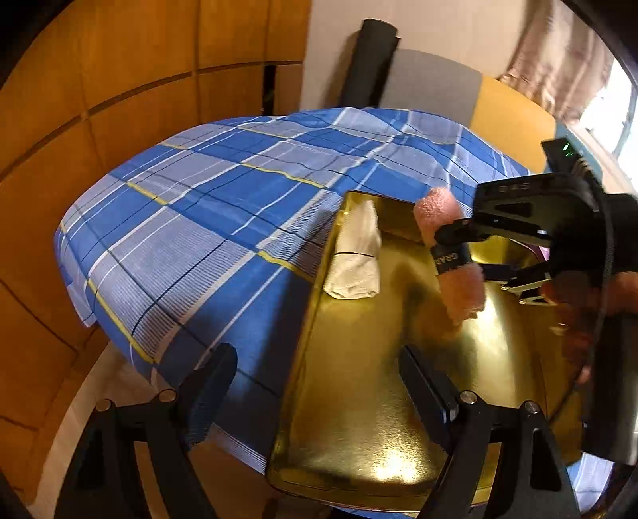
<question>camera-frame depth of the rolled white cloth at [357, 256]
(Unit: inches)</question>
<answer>Looks like 9 inches.</answer>
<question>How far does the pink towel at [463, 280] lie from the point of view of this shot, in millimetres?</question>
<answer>It's roughly 181 millimetres from the lens.</answer>
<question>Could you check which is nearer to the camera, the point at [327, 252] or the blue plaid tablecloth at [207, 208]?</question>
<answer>The point at [327, 252] is nearer.</answer>
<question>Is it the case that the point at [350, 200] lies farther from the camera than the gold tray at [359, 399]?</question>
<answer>Yes</answer>
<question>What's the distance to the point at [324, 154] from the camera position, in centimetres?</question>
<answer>I'd estimate 43 centimetres.</answer>
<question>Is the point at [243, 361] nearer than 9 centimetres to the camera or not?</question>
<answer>No</answer>
